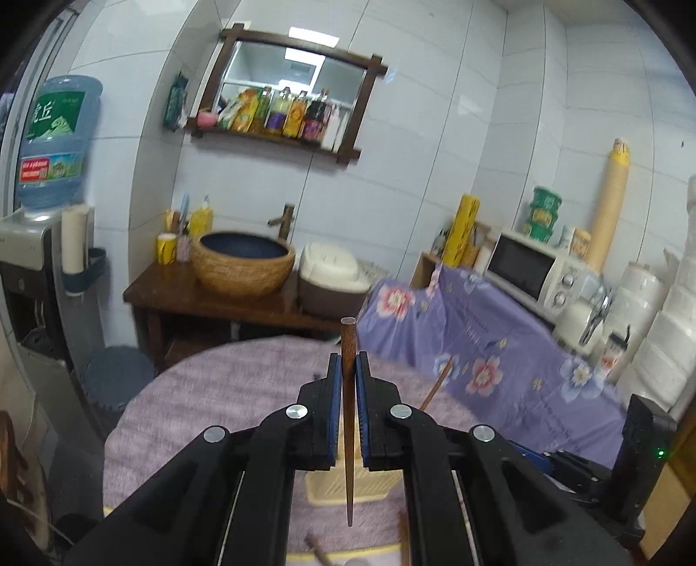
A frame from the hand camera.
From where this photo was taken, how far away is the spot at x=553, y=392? 58.4 cm
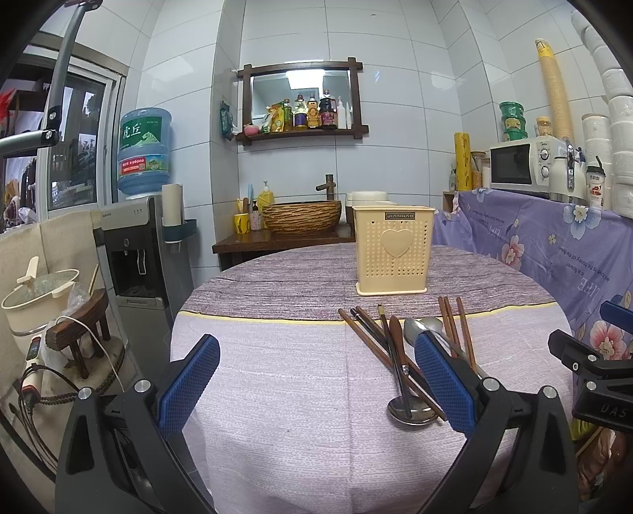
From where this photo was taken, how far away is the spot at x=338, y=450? 14.6 cm
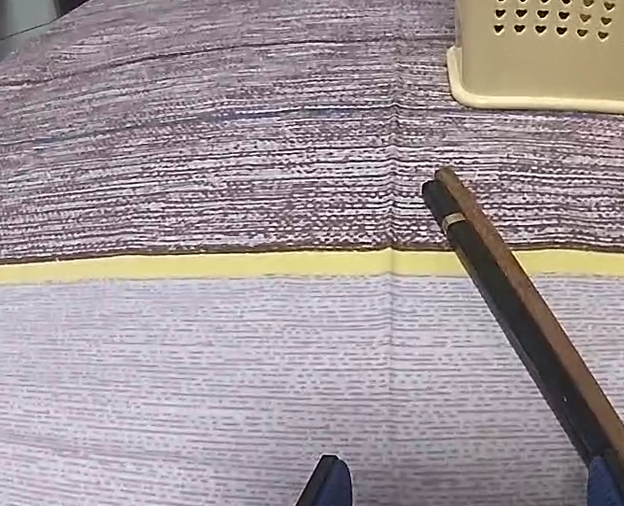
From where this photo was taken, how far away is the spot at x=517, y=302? 15.2 cm
